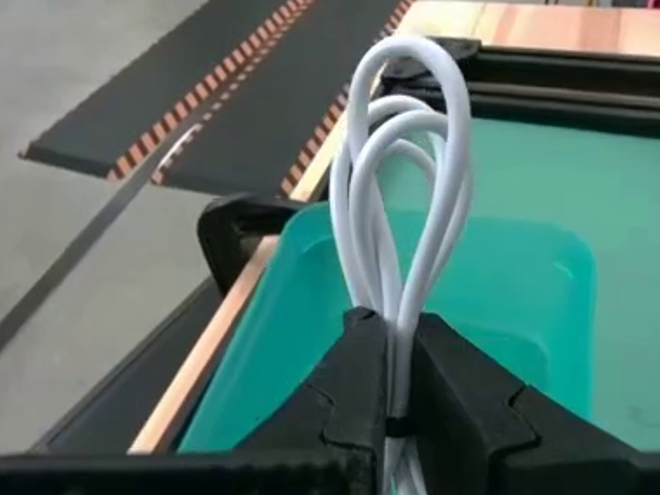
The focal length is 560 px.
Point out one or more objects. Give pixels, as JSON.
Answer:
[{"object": "white coiled cable", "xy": [398, 146]}]

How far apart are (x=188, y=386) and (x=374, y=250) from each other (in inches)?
7.48

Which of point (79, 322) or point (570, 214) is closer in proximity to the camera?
point (570, 214)

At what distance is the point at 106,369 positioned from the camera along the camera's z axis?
1349 mm

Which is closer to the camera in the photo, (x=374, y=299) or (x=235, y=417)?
(x=374, y=299)

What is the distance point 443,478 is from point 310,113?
188.6 centimetres

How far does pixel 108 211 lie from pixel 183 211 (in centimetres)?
25.0

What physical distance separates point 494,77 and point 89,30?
2693mm

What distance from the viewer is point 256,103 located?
1990 mm

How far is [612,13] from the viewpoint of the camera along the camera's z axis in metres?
0.455

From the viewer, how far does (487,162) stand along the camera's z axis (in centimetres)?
34.6

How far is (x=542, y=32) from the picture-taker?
44.4 centimetres

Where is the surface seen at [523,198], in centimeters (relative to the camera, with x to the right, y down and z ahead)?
(11.2, -2.8, 32.1)

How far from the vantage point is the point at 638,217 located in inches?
11.72

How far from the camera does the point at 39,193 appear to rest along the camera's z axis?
1857 millimetres

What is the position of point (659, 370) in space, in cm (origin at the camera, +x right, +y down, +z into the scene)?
(14.4, 5.4, 24.0)

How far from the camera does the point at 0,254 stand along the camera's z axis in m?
1.686

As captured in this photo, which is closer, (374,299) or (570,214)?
(374,299)
